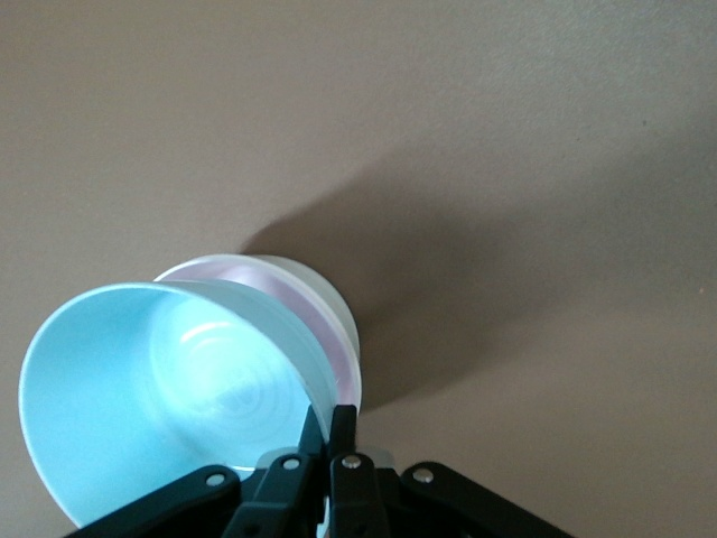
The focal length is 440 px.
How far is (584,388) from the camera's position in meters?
0.218

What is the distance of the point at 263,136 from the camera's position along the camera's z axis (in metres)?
0.220

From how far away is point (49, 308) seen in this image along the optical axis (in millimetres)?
281

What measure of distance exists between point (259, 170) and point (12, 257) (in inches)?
7.28

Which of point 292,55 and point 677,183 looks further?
point 292,55

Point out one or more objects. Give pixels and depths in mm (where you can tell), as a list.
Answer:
- white bowl (337, 308)
- blue bowl (147, 392): 186 mm
- pink bowl (252, 272): 201 mm

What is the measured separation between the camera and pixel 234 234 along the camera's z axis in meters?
0.238

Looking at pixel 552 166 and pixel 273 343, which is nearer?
pixel 273 343

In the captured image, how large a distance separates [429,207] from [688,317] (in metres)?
0.129

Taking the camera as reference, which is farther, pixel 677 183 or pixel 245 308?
pixel 677 183

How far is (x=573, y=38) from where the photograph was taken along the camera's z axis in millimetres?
179

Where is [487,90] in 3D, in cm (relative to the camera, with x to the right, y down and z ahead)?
(5.6, -8.0, 19.2)

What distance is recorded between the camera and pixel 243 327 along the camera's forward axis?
0.182m

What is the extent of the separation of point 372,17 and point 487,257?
12.3 cm

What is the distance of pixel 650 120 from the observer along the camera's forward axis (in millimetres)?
180

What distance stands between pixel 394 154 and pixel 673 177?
12.1 centimetres

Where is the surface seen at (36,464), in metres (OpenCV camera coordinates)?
(-0.112, 0.067, 0.148)

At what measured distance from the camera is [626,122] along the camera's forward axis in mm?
183
